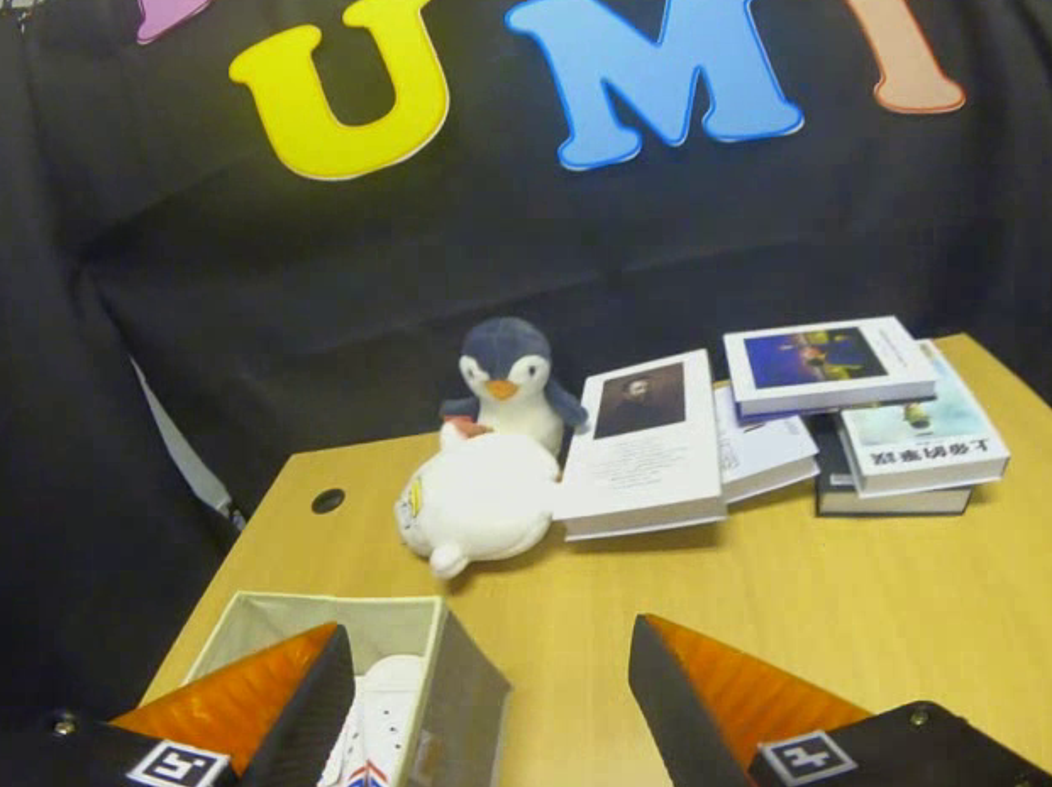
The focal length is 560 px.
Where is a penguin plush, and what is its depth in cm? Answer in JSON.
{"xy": [520, 405], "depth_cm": 62.3}
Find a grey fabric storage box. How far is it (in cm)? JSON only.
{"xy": [378, 620], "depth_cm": 37.9}
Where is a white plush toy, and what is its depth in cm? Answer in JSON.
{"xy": [476, 501], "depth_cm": 54.1}
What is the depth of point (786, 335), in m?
0.628
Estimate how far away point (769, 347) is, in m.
0.616
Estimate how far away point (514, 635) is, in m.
0.491
